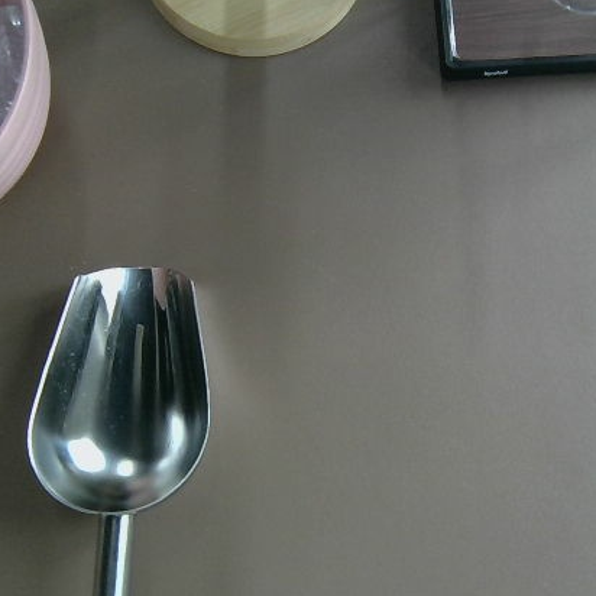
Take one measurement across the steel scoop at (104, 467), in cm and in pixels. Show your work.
Real size: about 8.4 cm
Edge pixels: (27, 443), (176, 490)
Apparent size = sqrt((176 - 27)^2 + (490 - 443)^2) = 156 px
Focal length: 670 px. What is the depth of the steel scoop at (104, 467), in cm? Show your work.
Distance from the camera = focal length * real size / apparent size = 670 * 8.4 / 156 = 36.1 cm
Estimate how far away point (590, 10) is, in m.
0.44
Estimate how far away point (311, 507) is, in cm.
40.6
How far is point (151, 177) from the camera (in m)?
0.42
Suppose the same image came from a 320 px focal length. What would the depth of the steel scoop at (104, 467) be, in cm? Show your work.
Distance from the camera = focal length * real size / apparent size = 320 * 8.4 / 156 = 17.2 cm
